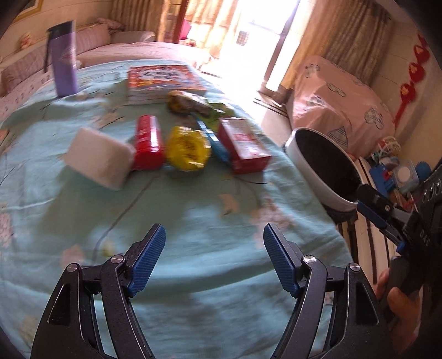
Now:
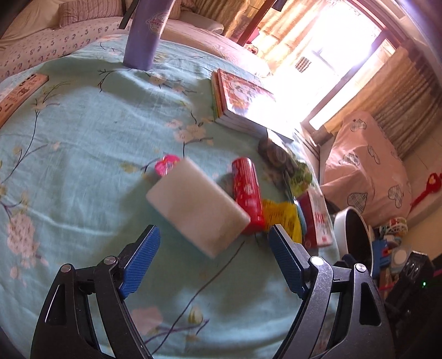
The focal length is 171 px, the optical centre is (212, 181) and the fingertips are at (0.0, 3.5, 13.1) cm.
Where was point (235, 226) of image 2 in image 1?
[119, 156]
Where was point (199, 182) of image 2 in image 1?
[89, 136]
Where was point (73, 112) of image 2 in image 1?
[28, 142]
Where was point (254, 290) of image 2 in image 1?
[170, 220]
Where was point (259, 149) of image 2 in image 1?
[169, 108]
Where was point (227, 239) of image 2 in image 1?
[115, 167]
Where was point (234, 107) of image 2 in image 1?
[139, 87]
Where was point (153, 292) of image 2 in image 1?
[75, 232]
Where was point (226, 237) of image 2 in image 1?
[113, 166]
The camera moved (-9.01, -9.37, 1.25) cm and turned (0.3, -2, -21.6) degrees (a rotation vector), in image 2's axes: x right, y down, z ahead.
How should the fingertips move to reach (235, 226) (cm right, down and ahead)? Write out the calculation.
Match in image 1: (119, 156)
Lens distortion: too large to triangulate
Estimated depth ≈ 14.0 cm
Right of the camera = (x − centre x) × depth ÷ focal length = (235 − 212) × 14.0 ÷ 171 = 1.9 cm
Down from the camera = (y − centre y) × depth ÷ focal length = (226 − 181) × 14.0 ÷ 171 = 3.7 cm
From the fingertips = (right, down, depth) − fingertips = (1.9, 3.7, 14.0) − (0.0, 3.5, 13.1) = (1.9, 0.2, 0.9) cm
Would the fingertips close on that exact spot? maybe
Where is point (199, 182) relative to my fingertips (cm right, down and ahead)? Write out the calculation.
Match in image 1: (89, 136)
Lens distortion: too large to triangulate
Estimated depth ≈ 13.7 cm
Right of the camera = (x − centre x) × depth ÷ focal length = (199 − 212) × 13.7 ÷ 171 = -1.0 cm
Down from the camera = (y − centre y) × depth ÷ focal length = (182 − 181) × 13.7 ÷ 171 = 0.1 cm
From the fingertips = (right, down, depth) − fingertips = (-1.0, 0.1, 13.7) − (0.0, 3.5, 13.1) = (-1.0, -3.4, 0.6) cm
Would the fingertips close on that exact spot? no
